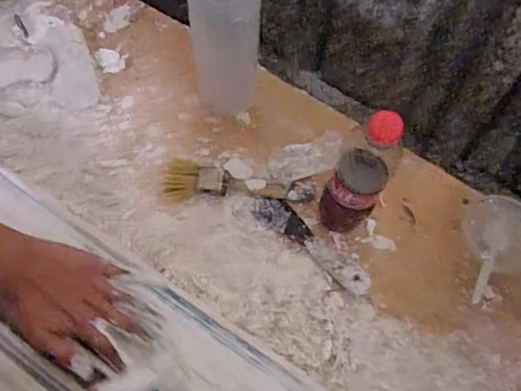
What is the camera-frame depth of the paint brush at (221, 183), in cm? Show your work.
Edge pixels: (160, 182), (315, 185)
Real span parallel to the image plane ≈ 20.9 cm
Span in the image = √((315 − 160)² + (185 − 182)²) = 155 px
Focal length ≈ 510 px
Distance = focal length × real span / span in the image = 510 × 20.9 / 155 = 68.8 cm
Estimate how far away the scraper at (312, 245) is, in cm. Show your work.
Edge pixels: (255, 198), (368, 290)
Real span parallel to the image plane ≈ 18.6 cm
Span in the image = √((368 − 255)² + (290 − 198)²) = 146 px
Distance = focal length × real span / span in the image = 510 × 18.6 / 146 = 65.0 cm
